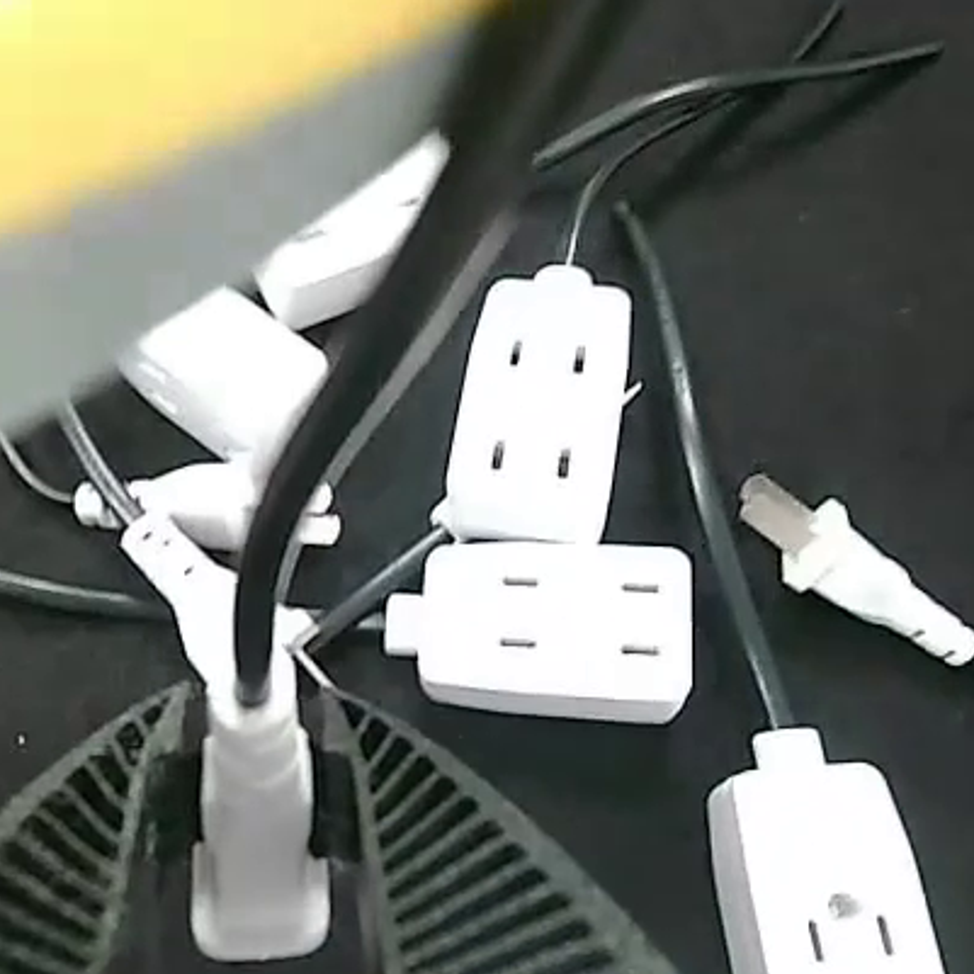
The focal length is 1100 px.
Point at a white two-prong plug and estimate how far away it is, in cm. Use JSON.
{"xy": [253, 856], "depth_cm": 12.4}
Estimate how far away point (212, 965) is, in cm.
20.2
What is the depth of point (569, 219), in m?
0.258
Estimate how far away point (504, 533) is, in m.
0.202
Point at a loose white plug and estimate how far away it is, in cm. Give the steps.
Position in the image: (853, 562)
Endpoints: (746, 480), (922, 650)
Apparent size = √((922 - 746)² + (650 - 480)²) = 245 px
Real size ≈ 4.9 cm
Depth = focal length × real size / apparent size = 1100 × 4.9 / 245 = 22.0 cm
